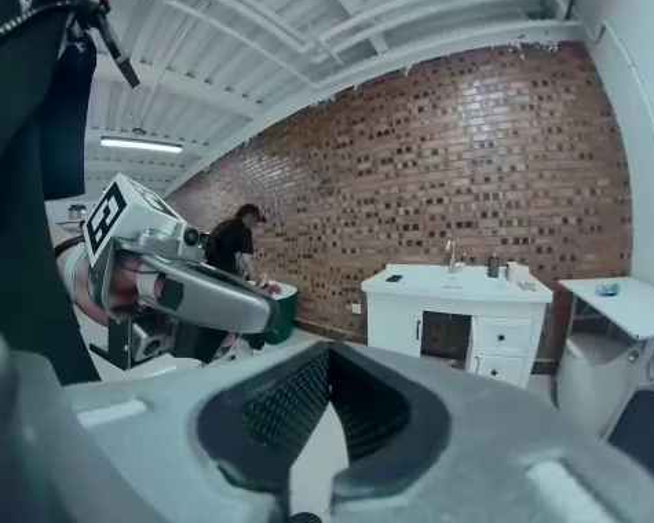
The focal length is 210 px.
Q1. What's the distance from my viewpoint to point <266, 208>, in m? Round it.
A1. about 2.4 m

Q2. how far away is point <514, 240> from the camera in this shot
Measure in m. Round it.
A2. about 1.1 m

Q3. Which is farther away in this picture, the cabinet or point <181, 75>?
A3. point <181, 75>

